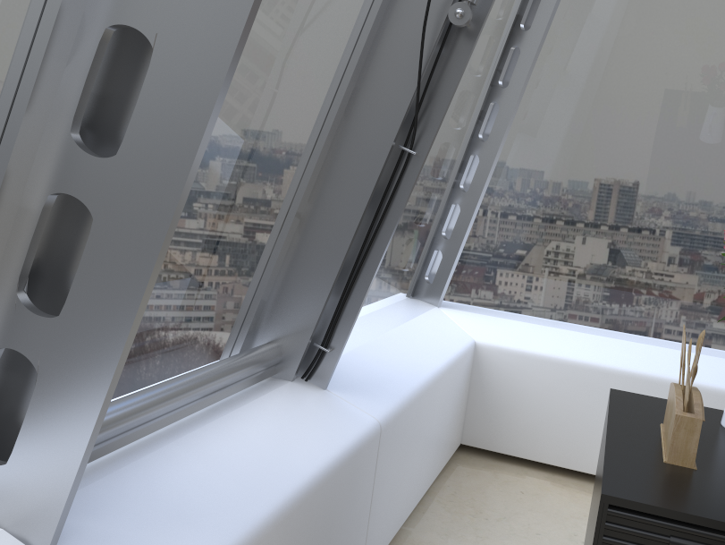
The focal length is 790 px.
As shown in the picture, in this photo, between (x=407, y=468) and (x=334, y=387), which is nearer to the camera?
(x=334, y=387)

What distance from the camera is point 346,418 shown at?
8.40ft

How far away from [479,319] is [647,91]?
4.96 feet

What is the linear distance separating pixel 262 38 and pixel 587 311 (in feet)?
10.3

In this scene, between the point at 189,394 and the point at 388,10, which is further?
the point at 388,10

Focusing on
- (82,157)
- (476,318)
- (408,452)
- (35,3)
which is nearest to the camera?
(35,3)

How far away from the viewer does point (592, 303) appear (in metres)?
4.51

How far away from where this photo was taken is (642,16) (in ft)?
12.8

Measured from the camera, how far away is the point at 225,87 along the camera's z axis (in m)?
1.25

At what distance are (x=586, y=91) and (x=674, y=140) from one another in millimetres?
514

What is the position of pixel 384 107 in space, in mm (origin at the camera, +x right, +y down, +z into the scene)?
(70, -513, 2469)

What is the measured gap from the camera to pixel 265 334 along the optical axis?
8.73ft

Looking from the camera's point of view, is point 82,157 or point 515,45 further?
point 515,45

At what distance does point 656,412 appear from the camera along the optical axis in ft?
7.72

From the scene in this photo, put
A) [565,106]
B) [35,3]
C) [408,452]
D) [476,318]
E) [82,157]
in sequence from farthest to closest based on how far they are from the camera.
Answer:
[476,318], [565,106], [408,452], [82,157], [35,3]

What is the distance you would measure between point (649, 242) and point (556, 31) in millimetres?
1237

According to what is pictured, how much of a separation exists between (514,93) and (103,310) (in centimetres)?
315

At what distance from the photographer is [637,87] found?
402cm

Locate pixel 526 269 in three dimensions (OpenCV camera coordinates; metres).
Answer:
(0.96, -0.02, 4.58)

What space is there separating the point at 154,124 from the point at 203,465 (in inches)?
37.6

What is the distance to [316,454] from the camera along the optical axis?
224 cm

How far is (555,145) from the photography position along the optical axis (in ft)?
14.0

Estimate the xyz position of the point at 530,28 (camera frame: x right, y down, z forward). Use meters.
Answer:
(0.85, -1.24, 3.98)
